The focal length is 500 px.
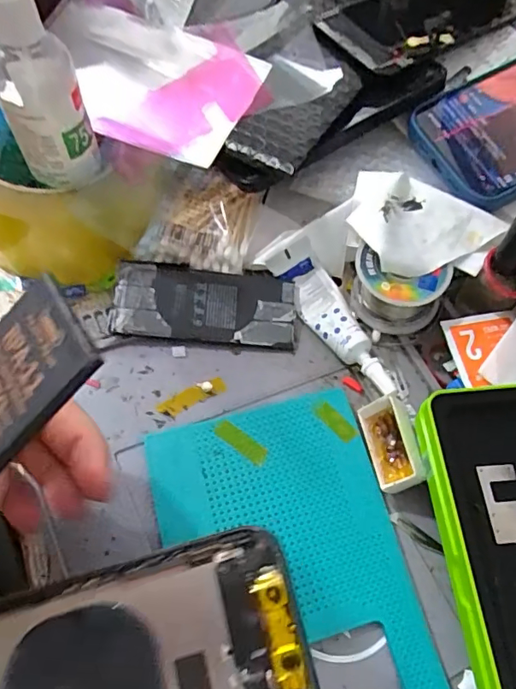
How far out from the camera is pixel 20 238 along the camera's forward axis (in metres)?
0.305

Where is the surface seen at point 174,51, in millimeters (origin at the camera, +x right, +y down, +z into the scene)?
(-44, -165, 359)

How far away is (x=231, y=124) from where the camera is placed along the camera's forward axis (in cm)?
32.3

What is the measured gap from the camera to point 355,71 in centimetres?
33.4

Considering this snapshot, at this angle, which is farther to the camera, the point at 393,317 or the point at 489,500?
the point at 393,317

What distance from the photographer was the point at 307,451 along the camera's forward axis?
0.256m

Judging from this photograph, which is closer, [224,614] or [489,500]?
[224,614]

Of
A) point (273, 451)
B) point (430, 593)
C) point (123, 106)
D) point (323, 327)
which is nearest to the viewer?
point (430, 593)

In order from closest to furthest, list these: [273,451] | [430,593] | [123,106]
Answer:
[430,593], [273,451], [123,106]

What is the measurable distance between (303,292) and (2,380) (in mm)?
194

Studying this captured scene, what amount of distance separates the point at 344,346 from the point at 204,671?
0.187 meters

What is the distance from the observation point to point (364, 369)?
0.278 metres

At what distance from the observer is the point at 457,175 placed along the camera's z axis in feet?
1.033

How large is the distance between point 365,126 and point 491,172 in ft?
0.264

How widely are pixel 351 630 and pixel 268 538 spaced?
0.095m

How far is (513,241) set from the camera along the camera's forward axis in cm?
27.1

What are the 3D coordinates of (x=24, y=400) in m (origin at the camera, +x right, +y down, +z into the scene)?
(-0.064, 0.018, 0.149)

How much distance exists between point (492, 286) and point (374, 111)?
0.428ft

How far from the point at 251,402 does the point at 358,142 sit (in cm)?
17.2

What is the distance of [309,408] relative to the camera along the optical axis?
0.271m

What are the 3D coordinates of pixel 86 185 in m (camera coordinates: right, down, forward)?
(-0.088, -0.078, 0.313)

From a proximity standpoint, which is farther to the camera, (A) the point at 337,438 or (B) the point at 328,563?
(A) the point at 337,438

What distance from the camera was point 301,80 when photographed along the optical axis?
1.054 feet
